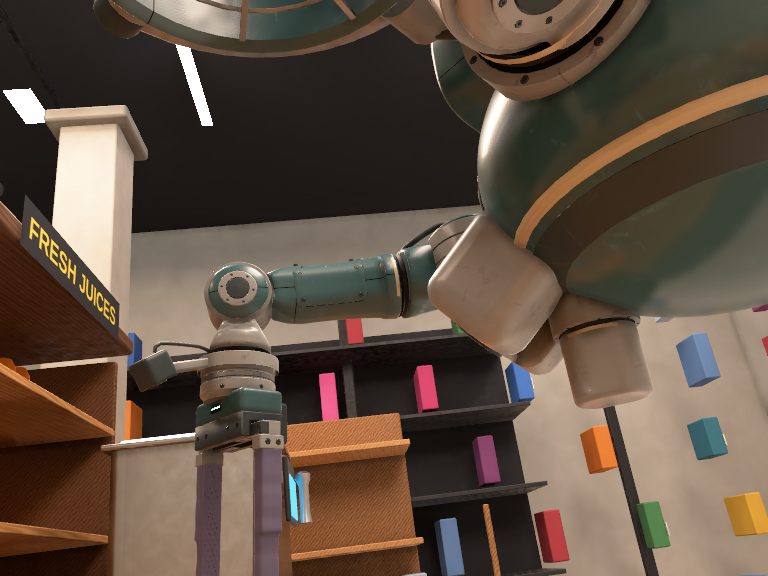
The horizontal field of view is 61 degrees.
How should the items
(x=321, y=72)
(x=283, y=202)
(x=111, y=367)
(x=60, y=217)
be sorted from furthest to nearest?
1. (x=283, y=202)
2. (x=321, y=72)
3. (x=60, y=217)
4. (x=111, y=367)

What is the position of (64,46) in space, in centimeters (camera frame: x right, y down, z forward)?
(-207.3, -156.7, 422.0)

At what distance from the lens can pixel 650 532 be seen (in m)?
4.61

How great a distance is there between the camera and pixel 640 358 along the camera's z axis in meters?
0.41

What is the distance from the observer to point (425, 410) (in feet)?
15.87

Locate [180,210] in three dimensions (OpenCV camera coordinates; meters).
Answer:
(-1.946, -0.741, 6.220)

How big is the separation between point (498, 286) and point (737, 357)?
684.1 centimetres

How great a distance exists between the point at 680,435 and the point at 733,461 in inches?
19.97

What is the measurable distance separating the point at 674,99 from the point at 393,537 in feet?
11.97

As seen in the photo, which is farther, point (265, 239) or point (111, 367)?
point (265, 239)

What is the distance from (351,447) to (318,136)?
9.521ft

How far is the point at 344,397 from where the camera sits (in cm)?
526.4

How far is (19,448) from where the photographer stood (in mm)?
2858

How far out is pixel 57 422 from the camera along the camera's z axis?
8.439 ft

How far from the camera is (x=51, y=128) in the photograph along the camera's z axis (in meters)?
3.92

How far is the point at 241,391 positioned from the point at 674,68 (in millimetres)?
382

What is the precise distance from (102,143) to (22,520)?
7.135 ft

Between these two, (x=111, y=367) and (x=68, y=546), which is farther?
(x=111, y=367)

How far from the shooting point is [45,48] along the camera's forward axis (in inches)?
165.98

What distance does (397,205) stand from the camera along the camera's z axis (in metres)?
6.64

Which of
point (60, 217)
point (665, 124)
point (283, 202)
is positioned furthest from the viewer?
point (283, 202)

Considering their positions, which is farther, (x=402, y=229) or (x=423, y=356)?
(x=402, y=229)

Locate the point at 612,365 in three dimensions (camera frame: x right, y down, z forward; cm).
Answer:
(14.4, 4.9, 40.9)
